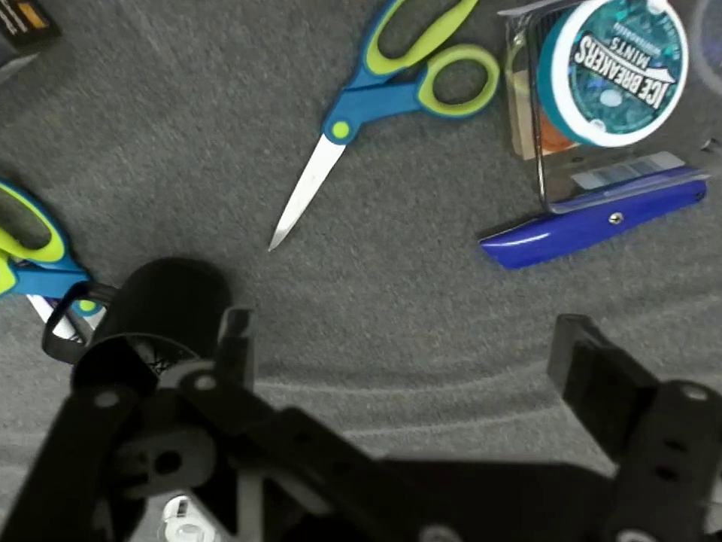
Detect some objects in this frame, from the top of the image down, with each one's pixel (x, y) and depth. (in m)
round mint container: [611, 73]; 0.280 m
blue and green scissors: [370, 96]; 0.325 m
blue utility knife: [541, 239]; 0.366 m
black mug: [169, 312]; 0.313 m

